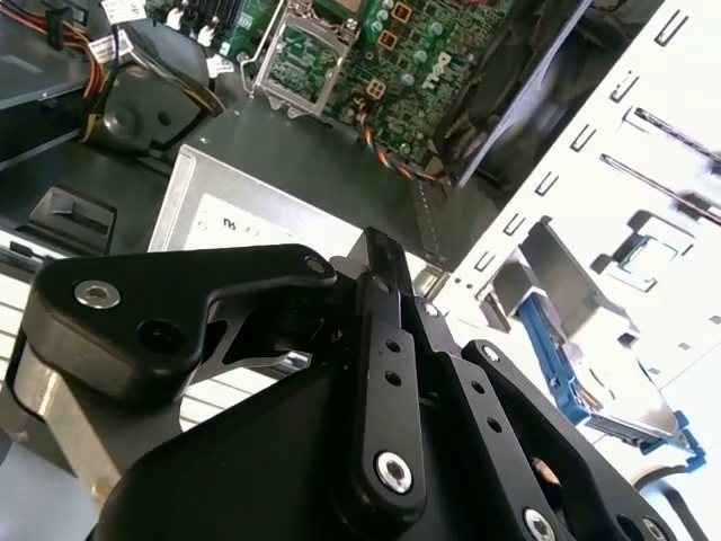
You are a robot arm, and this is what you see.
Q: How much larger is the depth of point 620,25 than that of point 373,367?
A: 0.093 m
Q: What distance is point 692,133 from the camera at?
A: 0.339 m
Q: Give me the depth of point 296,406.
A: 0.075 m
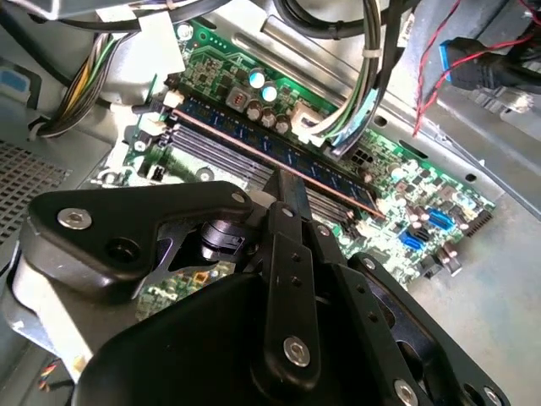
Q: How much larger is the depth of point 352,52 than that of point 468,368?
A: 0.106 m
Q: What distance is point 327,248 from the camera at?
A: 0.114 m
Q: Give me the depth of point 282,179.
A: 0.150 m
